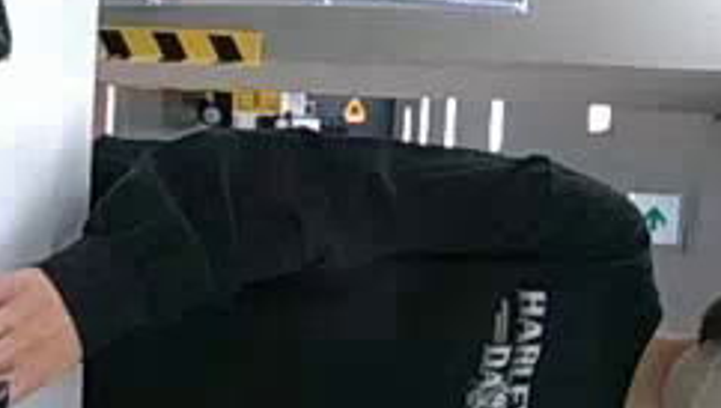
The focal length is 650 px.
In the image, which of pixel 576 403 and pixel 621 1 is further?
pixel 621 1

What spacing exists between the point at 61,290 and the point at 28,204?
0.089 meters

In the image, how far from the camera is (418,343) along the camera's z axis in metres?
0.621

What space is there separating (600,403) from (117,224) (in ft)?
1.627

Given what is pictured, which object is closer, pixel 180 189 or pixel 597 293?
pixel 180 189

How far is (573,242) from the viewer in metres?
0.659

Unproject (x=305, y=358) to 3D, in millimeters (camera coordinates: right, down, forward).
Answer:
(-54, 147, 608)

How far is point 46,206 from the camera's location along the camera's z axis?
50.3cm

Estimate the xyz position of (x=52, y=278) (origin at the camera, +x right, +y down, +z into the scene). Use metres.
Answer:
(-0.217, 0.053, 0.427)

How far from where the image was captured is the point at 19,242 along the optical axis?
45.9 centimetres

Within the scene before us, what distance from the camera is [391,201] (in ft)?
1.965

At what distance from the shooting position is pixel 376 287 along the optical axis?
623mm

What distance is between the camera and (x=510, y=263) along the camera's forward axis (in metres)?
0.650

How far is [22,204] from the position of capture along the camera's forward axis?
0.460m

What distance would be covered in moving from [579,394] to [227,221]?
39.1 cm

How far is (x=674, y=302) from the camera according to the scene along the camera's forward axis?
10.722ft

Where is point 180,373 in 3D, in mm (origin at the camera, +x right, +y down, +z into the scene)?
(-175, 165, 604)

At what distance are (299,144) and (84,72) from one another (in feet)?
0.690

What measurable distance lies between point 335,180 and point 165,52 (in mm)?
1717

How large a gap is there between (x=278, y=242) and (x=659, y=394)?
0.403 m

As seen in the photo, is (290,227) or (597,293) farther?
(597,293)

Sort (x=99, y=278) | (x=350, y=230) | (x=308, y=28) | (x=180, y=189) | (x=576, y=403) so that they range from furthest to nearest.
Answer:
(x=308, y=28) > (x=576, y=403) > (x=350, y=230) > (x=180, y=189) > (x=99, y=278)

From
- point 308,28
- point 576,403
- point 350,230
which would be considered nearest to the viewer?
point 350,230
